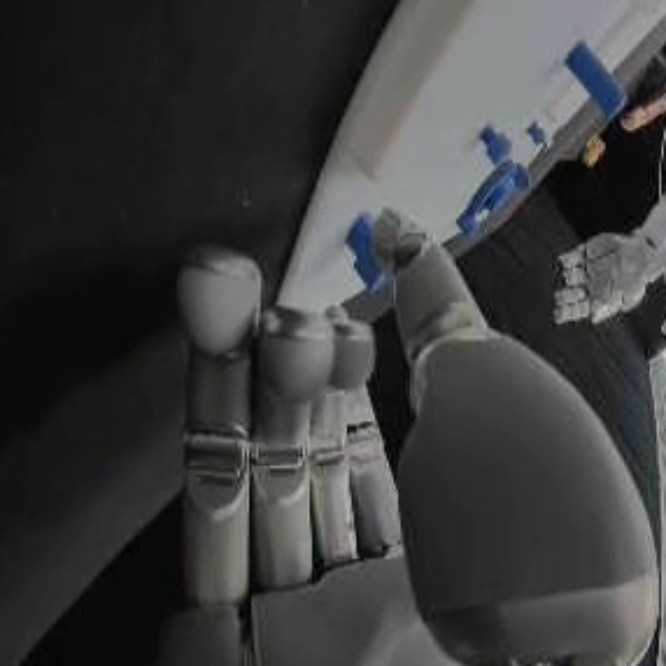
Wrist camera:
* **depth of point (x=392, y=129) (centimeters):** 9.5
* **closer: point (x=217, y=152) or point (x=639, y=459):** point (x=217, y=152)
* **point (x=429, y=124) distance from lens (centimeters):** 10.6
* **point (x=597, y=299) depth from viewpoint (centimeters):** 30.3
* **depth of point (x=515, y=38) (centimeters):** 8.5
